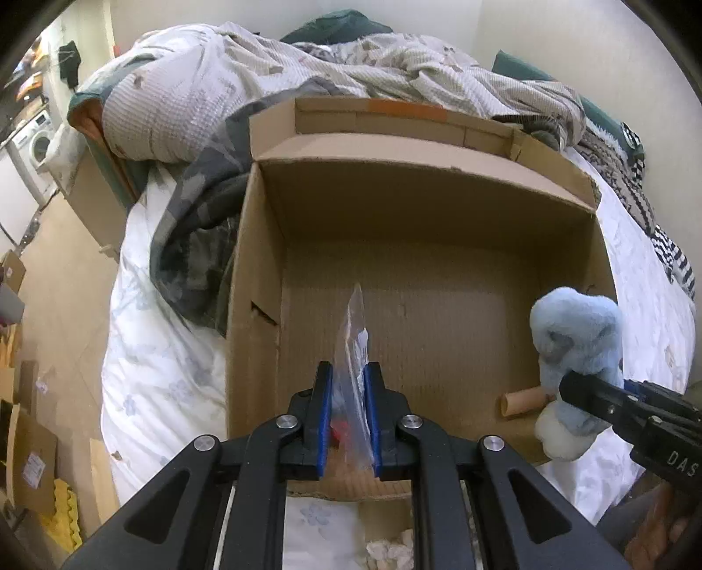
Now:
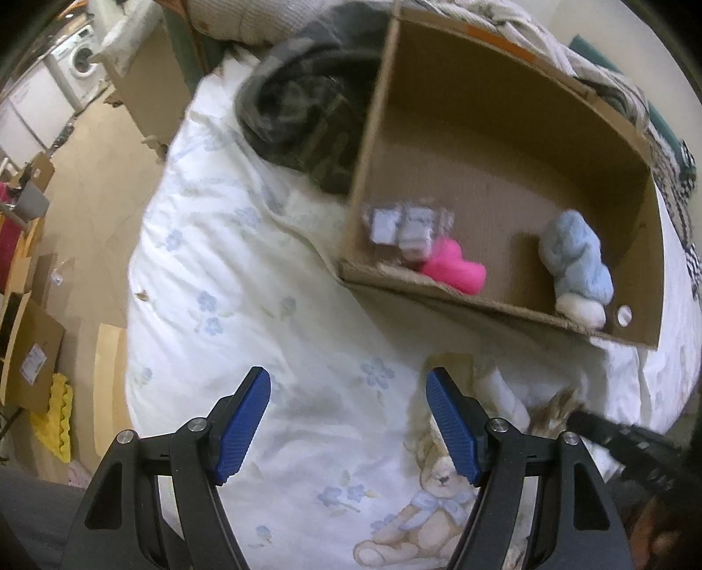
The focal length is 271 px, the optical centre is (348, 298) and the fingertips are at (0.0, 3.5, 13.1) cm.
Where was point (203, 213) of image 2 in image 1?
[145, 385]
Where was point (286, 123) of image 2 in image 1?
[191, 290]
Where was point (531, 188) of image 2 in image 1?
[457, 288]
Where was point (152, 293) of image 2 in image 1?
[124, 453]
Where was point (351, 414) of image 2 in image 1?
[304, 545]
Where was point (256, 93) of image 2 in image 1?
[158, 262]
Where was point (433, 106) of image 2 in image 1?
[334, 232]
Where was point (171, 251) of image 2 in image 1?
[130, 416]
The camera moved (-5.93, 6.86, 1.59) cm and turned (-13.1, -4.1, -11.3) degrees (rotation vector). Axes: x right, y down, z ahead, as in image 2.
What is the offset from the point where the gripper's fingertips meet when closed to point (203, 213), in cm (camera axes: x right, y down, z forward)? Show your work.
Match in image 1: (145, 385)
Lens distortion: too large to triangulate
Estimated depth ≈ 19.8 cm
Right of the camera ≈ -12.3 cm
Down from the camera ≈ -7.2 cm
From the fingertips = (right, down, depth) − fingertips = (-12.3, -7.2, 19.8) − (0.0, 3.5, 13.1) = (-12.3, -10.7, 6.7) cm
Between the fingers? no
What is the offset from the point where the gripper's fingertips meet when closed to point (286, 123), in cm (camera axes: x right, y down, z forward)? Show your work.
Match in image 1: (191, 290)
Lens distortion: too large to triangulate
Estimated depth ≈ 19.0 cm
Right of the camera ≈ -5.2 cm
Down from the camera ≈ -14.8 cm
From the fingertips = (right, down, depth) − fingertips = (-5.2, -14.8, 19.0) − (0.0, 3.5, 13.1) = (-5.2, -18.3, 5.9) cm
Between the fingers? no
